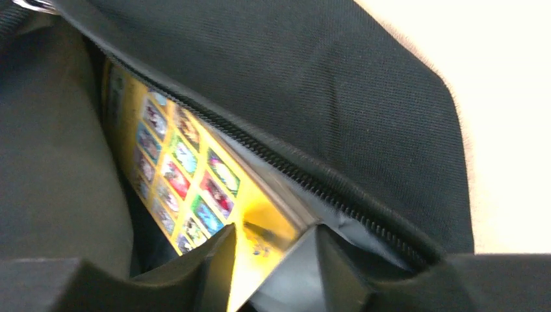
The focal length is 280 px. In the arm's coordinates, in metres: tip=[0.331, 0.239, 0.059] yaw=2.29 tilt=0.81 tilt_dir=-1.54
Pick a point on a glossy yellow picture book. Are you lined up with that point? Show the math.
Glossy yellow picture book: pixel (189, 182)
Spot straight below the gripper: (276, 229)
Error right in the picture ≈ -0.055 m
Error up in the picture ≈ 0.018 m
Picture right, in the arm's axes = (cos(yaw), sin(yaw)) = (cos(2.29), sin(2.29)) = (-0.659, 0.752)
Picture up, in the arm's axes = (-sin(yaw), cos(yaw)) = (-0.752, -0.659)
Move = error right × picture right + error up × picture up = -0.055 × (-0.659, 0.752) + 0.018 × (-0.752, -0.659) = (0.023, -0.053) m
New position = tip + move = (0.331, 0.239) + (0.023, -0.053) = (0.354, 0.186) m
Length of the move = √(0.023² + (-0.053)²) = 0.058 m
Lined up (within 0.02 m)? 0.058 ≥ 0.02, so no
